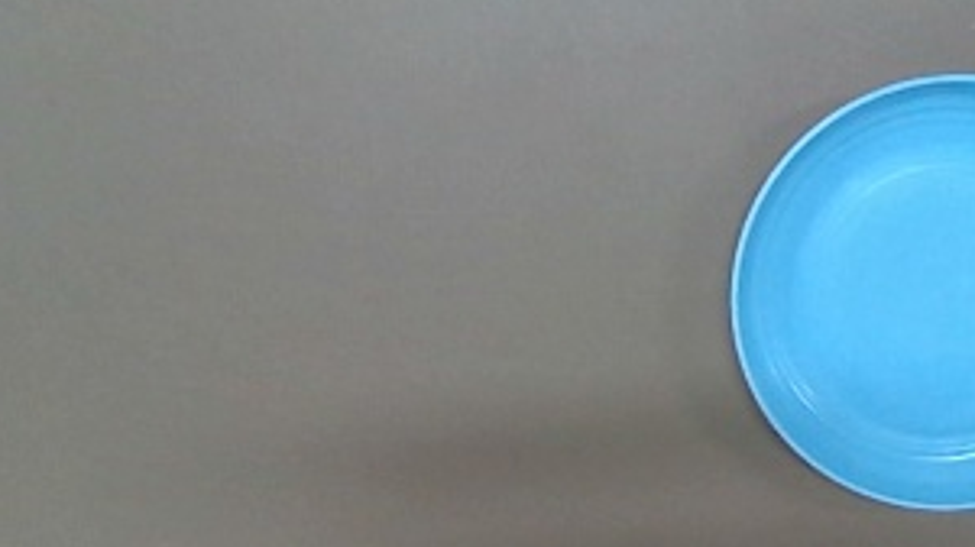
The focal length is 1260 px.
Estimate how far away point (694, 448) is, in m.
0.595
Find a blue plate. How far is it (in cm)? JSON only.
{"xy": [953, 263], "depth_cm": 57.5}
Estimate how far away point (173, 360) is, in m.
0.594
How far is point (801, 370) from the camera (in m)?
0.579
